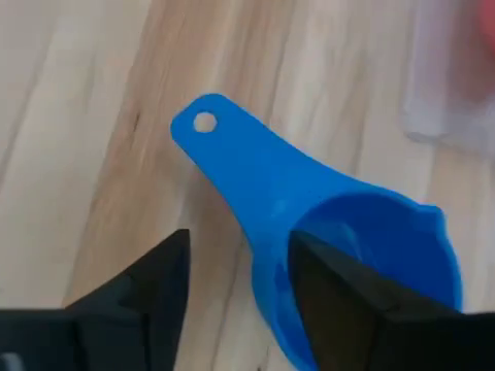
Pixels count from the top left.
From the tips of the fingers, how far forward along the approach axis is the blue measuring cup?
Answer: approximately 2.1 centimetres
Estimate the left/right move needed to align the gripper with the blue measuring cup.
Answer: 1.8 centimetres right
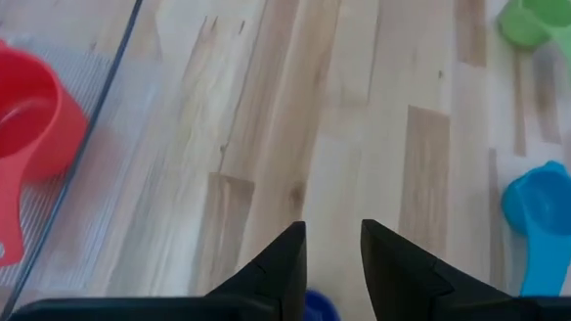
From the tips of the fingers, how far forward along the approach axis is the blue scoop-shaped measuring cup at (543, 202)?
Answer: approximately 18.7 centimetres
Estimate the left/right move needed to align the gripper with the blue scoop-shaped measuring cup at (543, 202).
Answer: 22.5 centimetres right
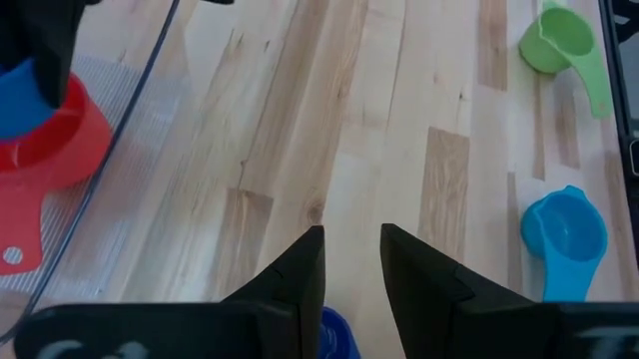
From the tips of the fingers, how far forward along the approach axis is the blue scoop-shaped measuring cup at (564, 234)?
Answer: approximately 18.1 centimetres
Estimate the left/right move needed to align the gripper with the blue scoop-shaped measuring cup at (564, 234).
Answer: 22.6 centimetres right
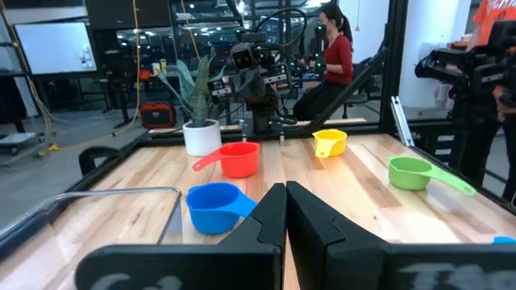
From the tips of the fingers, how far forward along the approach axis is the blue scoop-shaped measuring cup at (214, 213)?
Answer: approximately 20.8 centimetres
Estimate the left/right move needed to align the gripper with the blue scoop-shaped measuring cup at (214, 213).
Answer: 7.4 centimetres left
